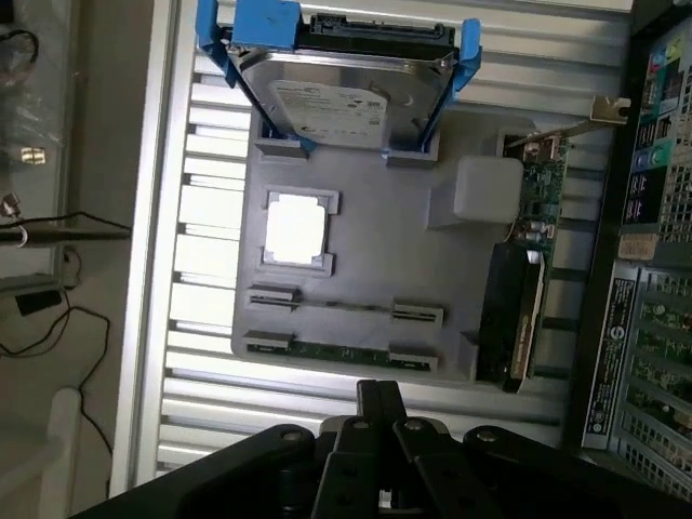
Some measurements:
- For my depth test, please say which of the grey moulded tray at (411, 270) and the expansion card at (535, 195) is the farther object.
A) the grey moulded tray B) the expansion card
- A
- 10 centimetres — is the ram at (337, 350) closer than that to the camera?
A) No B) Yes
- A
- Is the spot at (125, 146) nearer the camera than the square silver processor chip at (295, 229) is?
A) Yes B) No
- B
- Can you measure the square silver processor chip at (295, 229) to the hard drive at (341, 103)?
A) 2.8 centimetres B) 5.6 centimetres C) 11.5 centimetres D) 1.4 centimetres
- C
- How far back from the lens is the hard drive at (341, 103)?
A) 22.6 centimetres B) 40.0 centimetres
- A
